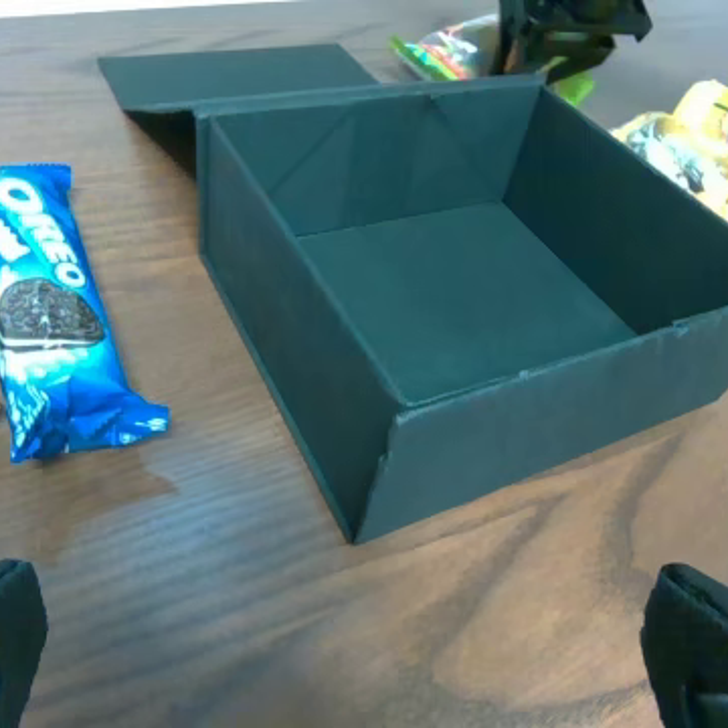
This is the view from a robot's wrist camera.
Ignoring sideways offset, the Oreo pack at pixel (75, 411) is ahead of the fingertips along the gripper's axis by 13 cm.
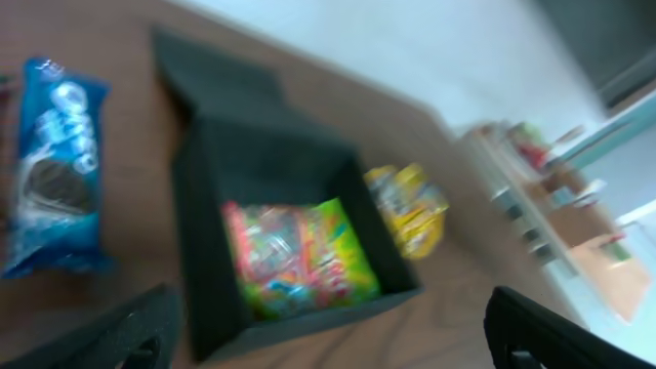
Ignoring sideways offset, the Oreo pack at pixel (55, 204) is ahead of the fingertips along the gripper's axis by 11 cm.
